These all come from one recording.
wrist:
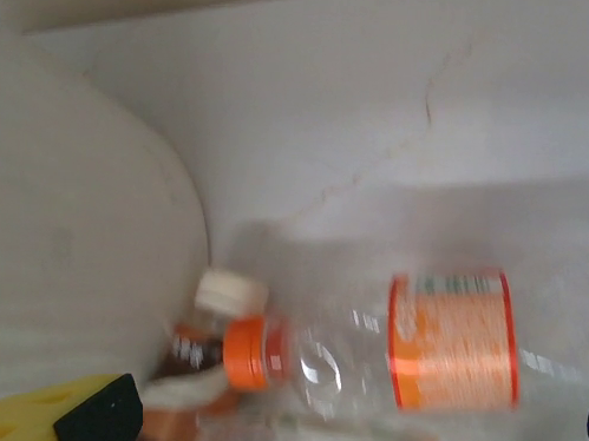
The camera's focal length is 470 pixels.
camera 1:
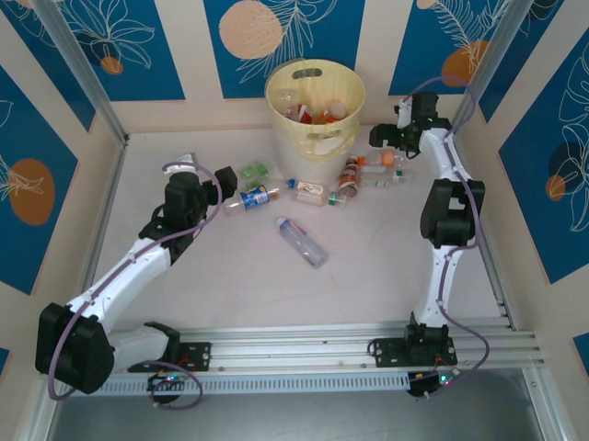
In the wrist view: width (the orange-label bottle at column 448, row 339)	4.0 centimetres
